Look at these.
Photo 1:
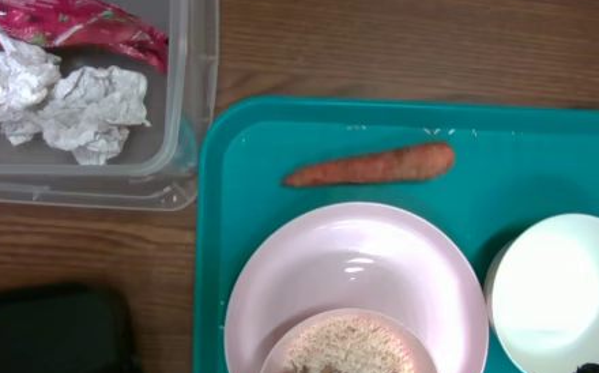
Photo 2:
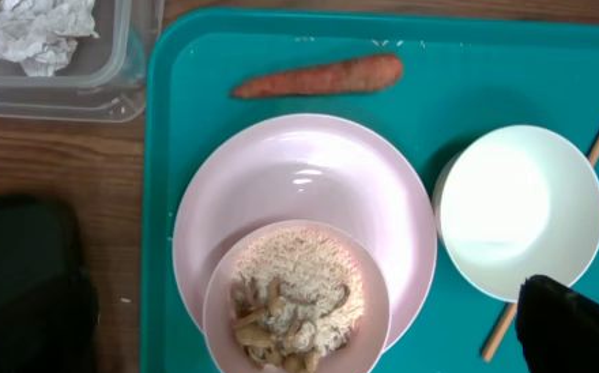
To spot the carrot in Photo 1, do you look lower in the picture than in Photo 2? yes
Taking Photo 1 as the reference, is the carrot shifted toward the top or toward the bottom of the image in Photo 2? toward the top
